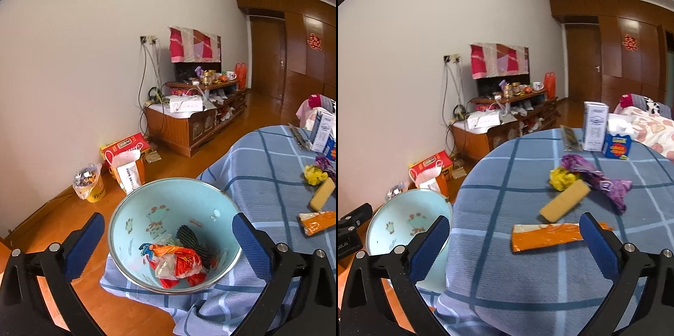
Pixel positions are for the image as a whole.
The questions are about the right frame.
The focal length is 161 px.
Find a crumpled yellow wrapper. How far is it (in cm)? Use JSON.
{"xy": [560, 178], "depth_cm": 27.1}
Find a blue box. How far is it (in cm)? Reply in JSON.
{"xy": [617, 146], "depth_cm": 34.8}
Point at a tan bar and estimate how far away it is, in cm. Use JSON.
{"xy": [565, 201], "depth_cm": 24.0}
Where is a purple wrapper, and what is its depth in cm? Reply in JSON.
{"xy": [600, 180], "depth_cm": 25.2}
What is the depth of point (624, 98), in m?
1.222
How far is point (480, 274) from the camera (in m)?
0.169
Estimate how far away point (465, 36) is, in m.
1.138
